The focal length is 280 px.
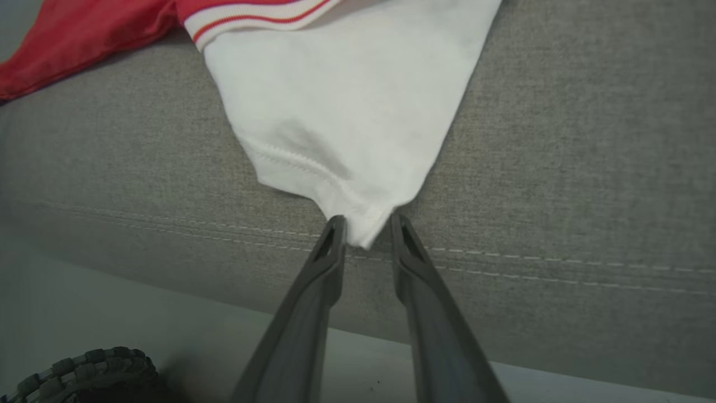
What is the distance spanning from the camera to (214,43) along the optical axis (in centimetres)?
11.6

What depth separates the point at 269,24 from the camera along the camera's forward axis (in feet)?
0.38

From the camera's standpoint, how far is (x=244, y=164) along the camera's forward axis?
0.411 ft

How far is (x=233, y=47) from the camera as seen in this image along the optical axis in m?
0.12
